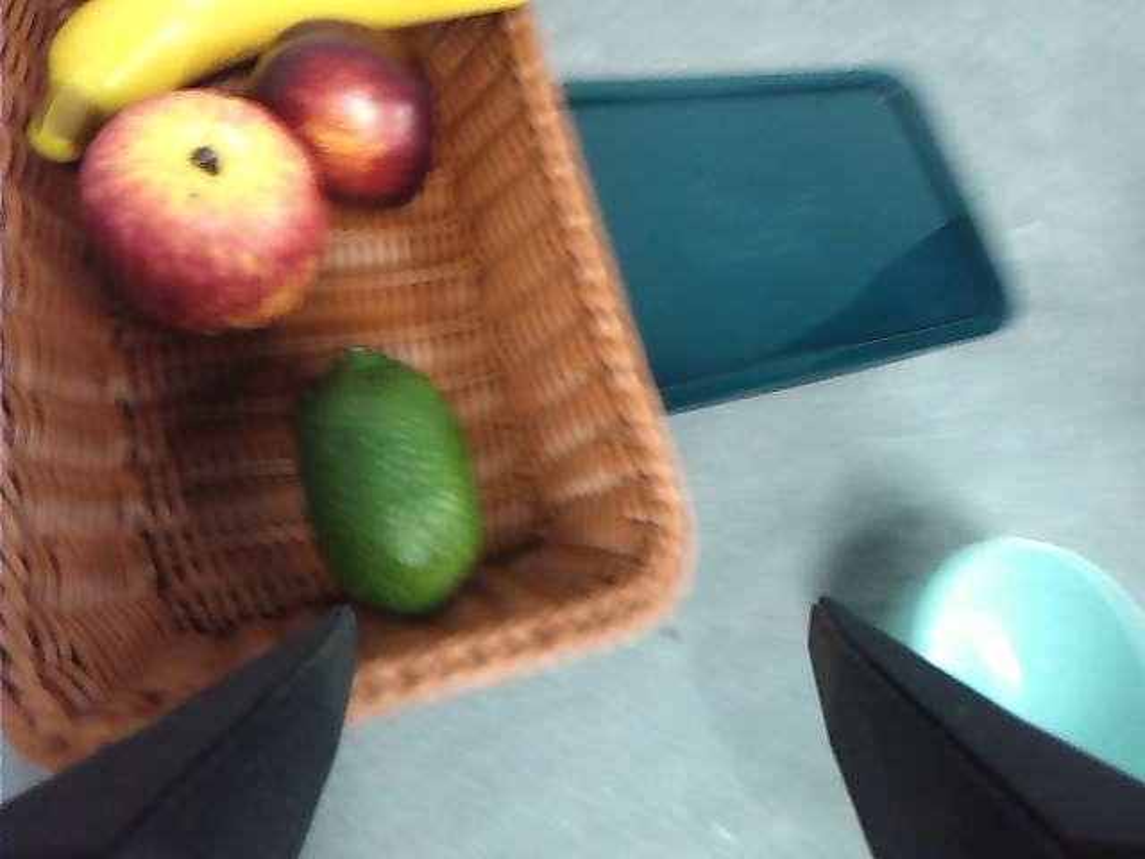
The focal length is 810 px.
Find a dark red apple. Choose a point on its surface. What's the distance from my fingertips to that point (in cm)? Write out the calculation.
Where the fingertips would meet: pixel (592, 625), depth ≈ 12.3 cm
Dark red apple: pixel (356, 110), depth ≈ 27.1 cm
Forward = object depth - fingertip depth = 27.1 - 12.3 = 14.8 cm
Right of the fingertips ≈ -7.7 cm
Down from the fingertips ≈ -13.6 cm
Straight-line distance = sqrt(forward^2 + right^2 + down^2) = sqrt(14.8^2 + (-7.7)^2 + (-13.6)^2) = 21.5 cm
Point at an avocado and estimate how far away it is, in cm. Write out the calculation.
Position in the image: (389, 484)
Opposite edges: (359, 347), (418, 614)
Span in pixels = sqrt((418 - 359)^2 + (614 - 347)^2) = 273 px
Actual span ≈ 8.9 cm
Depth = focal length * actual span / span in pixels = 810 * 8.9 / 273 = 26.4 cm
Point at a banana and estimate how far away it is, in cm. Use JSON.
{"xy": [161, 38], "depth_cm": 26.8}
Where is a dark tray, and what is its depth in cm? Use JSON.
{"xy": [770, 226], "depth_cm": 39.6}
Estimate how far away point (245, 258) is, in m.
0.241
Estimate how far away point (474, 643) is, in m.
0.235
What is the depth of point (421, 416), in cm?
25.2
